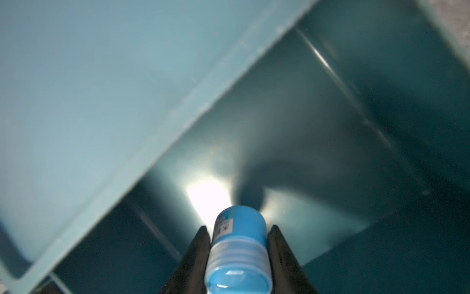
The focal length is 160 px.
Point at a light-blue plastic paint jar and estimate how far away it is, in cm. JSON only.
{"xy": [239, 266], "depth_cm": 6.5}
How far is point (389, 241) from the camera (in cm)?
9.9
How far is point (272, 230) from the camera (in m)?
0.092
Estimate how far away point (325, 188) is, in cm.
11.2
